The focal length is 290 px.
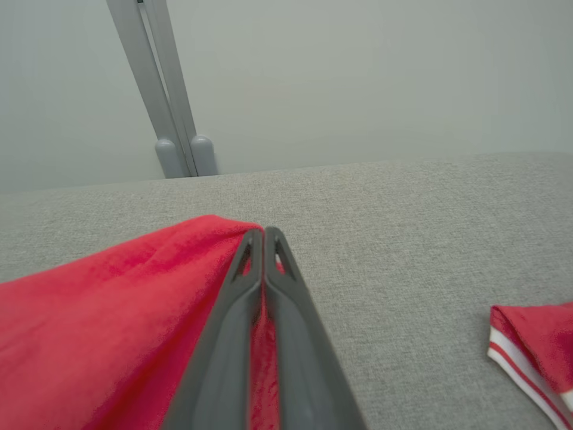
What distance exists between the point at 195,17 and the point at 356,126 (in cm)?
32.5

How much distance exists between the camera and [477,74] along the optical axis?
51.6 centimetres

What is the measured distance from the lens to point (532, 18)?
45.7cm

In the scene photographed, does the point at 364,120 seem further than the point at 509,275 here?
Yes

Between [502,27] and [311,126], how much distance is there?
31.4 cm

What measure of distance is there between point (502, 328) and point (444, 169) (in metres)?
0.17

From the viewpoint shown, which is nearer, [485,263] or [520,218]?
[485,263]

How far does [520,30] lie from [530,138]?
0.24m

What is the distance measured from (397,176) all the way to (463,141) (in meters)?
0.43

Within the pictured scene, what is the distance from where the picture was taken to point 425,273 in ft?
0.67

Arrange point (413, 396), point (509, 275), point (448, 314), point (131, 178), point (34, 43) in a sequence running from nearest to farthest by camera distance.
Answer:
1. point (413, 396)
2. point (448, 314)
3. point (509, 275)
4. point (34, 43)
5. point (131, 178)

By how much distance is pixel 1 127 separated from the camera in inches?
17.99

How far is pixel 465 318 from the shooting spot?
0.18 meters

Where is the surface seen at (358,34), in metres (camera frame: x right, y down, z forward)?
(0.105, -0.265, 0.443)

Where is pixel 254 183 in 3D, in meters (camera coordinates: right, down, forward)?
(-0.030, -0.030, 0.275)

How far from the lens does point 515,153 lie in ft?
1.08

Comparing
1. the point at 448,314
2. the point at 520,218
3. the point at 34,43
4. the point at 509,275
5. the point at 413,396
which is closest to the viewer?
the point at 413,396

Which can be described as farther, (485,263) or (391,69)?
(391,69)

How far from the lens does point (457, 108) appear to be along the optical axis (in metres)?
0.56

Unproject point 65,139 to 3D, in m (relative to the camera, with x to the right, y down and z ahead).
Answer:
(-0.406, -0.140, 0.495)

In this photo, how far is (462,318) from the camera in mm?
184

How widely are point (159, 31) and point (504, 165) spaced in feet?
1.50

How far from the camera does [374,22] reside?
1.423ft
